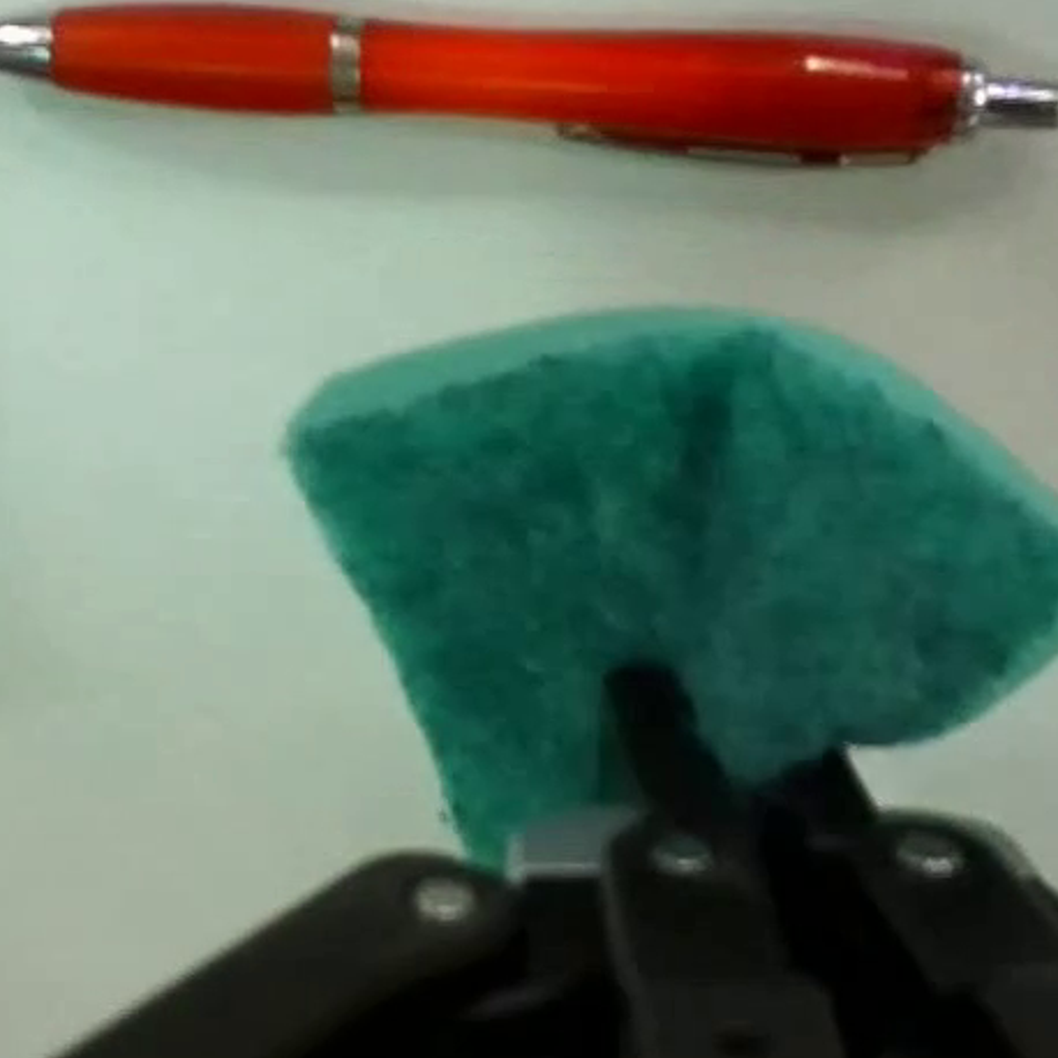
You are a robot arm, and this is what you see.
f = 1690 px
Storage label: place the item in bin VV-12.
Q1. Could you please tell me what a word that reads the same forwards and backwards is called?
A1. A word that reads the same forwards and backwards is called a palindrome.

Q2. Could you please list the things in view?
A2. A red pen, a green scouring sponge, a black gripper and a pale surface.

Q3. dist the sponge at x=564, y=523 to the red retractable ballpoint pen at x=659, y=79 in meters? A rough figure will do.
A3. Approximately 0.07m

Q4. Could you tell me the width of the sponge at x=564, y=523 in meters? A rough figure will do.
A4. Approximately 0.06m

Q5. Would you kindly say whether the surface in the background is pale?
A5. Yes, it is pale.

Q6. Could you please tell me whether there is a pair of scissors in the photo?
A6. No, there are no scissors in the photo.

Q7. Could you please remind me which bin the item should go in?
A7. The item should go in bin VV-12.

